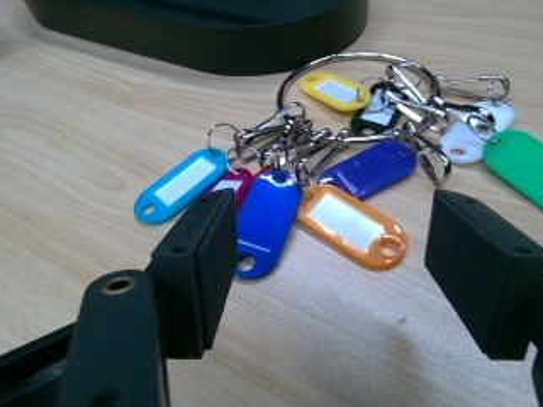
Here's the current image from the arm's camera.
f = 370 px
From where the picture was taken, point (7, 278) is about 15.3 centimetres away.
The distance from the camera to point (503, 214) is 14.1 centimetres.
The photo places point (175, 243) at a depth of 7.4 centimetres.
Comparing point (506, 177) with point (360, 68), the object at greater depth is point (360, 68).
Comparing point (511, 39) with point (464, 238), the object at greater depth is point (511, 39).
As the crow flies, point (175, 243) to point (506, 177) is 13.9 centimetres.
